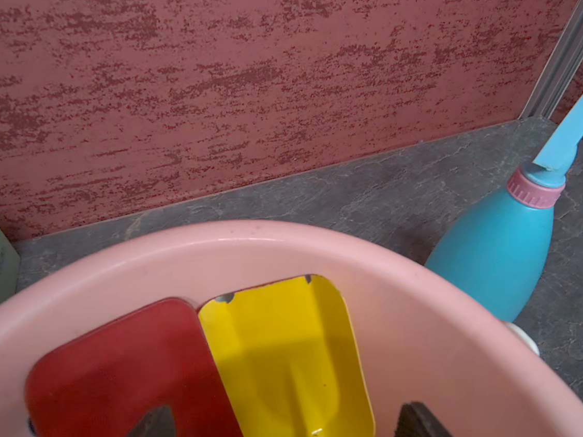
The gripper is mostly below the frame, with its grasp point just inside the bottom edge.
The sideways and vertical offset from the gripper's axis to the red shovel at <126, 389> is 62mm left and 27mm down.
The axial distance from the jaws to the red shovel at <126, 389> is 31mm.
